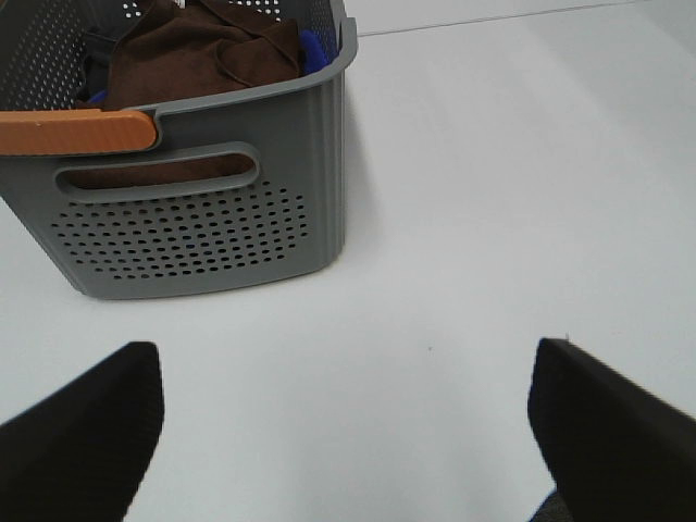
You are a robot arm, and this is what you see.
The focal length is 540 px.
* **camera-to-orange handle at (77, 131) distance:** 11.2 in
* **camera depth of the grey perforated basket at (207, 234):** 14.9 in
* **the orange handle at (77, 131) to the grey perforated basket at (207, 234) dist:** 4.6 in
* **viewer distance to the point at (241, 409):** 14.8 in
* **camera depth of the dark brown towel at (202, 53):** 19.6 in
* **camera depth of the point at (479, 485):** 13.3 in
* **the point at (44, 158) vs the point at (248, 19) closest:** the point at (44, 158)
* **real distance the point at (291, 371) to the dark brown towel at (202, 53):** 11.9 in
